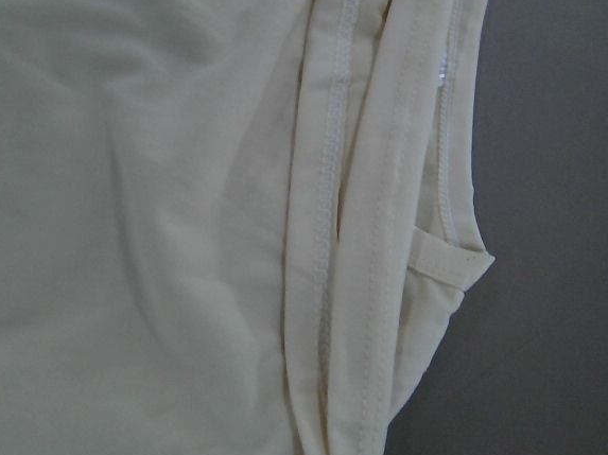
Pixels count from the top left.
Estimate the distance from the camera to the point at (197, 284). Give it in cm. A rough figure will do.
18
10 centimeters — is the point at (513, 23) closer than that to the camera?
No.
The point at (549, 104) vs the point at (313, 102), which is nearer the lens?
point at (313, 102)
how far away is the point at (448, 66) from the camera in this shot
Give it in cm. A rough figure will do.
22
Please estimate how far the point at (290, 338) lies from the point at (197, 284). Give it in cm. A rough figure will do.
4
